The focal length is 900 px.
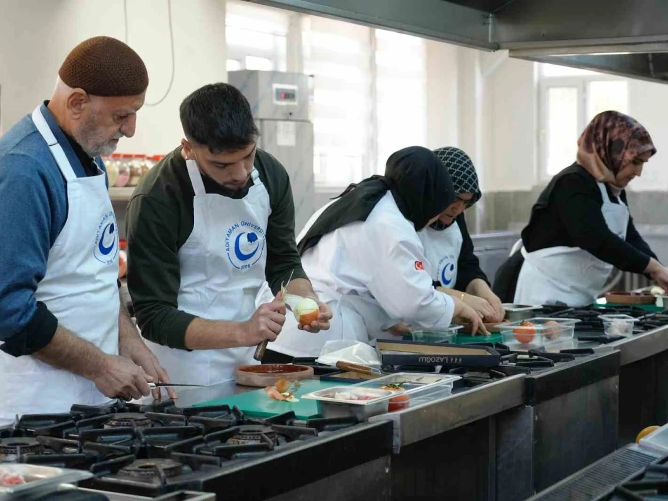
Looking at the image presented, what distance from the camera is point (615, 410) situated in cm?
287

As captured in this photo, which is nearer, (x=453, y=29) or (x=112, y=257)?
(x=112, y=257)

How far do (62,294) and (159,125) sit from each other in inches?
126

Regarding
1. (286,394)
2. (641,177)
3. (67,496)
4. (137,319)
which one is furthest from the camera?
(641,177)

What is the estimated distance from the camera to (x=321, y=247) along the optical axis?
3.05 meters

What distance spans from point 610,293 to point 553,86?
5.16m

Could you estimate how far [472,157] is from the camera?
29.7ft

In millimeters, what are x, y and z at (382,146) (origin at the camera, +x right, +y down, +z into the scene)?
(450, -963, 8381)

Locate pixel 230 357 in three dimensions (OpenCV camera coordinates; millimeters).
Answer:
(-293, 303, 2559)

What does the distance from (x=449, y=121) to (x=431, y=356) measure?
6.92 meters

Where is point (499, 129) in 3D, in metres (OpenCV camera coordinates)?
(1.68, -1.23, 9.18)

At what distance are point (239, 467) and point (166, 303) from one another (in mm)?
990

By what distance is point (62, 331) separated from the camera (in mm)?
1983

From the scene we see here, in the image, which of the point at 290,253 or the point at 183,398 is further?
the point at 290,253

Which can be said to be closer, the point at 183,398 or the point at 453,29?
the point at 183,398

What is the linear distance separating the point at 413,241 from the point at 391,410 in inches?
40.2

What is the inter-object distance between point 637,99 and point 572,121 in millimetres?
727

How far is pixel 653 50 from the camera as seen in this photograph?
2822 millimetres

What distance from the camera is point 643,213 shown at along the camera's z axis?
8.24 metres

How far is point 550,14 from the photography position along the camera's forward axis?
2.91 meters

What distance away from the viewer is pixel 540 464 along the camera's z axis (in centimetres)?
248

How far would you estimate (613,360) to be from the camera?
2.74 metres

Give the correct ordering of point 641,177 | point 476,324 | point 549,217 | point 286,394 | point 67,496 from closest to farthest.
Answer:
point 67,496, point 286,394, point 476,324, point 549,217, point 641,177
